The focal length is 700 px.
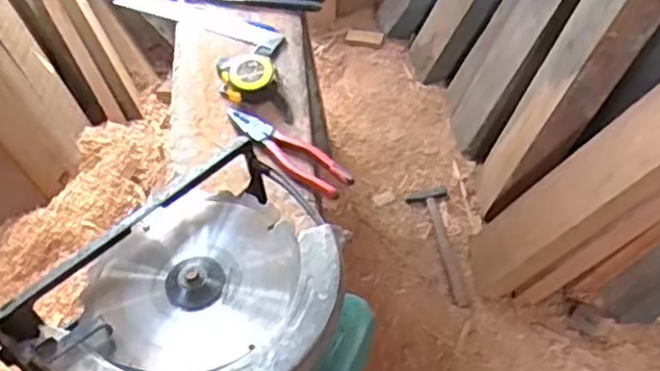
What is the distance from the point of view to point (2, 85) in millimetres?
1202

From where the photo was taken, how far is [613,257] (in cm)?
124.1

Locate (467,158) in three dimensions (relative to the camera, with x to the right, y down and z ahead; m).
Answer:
(0.305, -0.059, 1.552)

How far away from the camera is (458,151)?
1.579 meters

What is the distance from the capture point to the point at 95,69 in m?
1.498

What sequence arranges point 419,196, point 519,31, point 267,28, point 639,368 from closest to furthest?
point 267,28 → point 639,368 → point 519,31 → point 419,196

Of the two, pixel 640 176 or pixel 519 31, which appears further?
pixel 519 31

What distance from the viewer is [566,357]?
50.27 inches

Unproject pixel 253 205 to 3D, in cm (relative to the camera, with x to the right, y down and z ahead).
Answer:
(-6.2, 1.6, 57.0)

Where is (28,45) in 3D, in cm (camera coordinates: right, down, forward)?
(-55.0, -25.5, 128.0)

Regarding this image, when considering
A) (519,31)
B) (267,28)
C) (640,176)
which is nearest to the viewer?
(267,28)

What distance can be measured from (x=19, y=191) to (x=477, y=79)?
0.937m

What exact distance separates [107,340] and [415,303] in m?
0.955

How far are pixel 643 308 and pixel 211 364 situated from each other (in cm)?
104.3

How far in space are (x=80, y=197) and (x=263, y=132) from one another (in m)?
0.515

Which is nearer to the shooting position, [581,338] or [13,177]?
[13,177]

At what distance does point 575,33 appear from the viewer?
3.919 feet

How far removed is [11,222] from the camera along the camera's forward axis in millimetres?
1175

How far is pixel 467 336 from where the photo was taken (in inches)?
52.71

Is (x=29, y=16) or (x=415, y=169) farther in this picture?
(x=415, y=169)

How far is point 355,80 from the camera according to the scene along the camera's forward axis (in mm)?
1733

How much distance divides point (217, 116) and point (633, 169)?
2.175 feet

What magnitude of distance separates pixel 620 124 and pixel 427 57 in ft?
2.034
